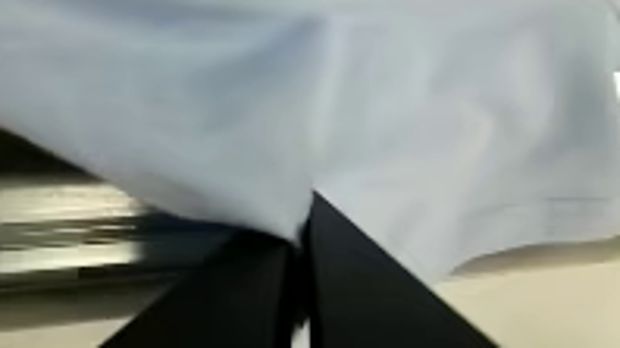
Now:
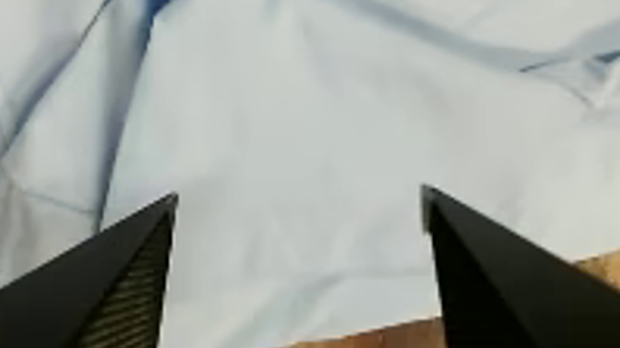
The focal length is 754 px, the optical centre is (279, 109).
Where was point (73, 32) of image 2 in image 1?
out of view
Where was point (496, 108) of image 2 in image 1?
out of view
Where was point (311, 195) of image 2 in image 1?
out of view
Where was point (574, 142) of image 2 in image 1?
out of view
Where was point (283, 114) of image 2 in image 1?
out of view
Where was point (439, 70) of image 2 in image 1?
out of view
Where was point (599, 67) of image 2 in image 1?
out of view
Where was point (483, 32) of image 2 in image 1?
out of view
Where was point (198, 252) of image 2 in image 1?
out of view
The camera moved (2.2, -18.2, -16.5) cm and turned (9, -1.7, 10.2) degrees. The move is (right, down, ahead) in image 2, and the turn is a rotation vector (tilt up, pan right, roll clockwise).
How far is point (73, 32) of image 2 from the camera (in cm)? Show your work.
Same point in image 1: out of view, so can't triangulate
Depth by eye ≈ 22.4 cm
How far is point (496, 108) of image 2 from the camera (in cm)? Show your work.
Same point in image 1: out of view, so can't triangulate
Depth by eye ≈ 29.9 cm
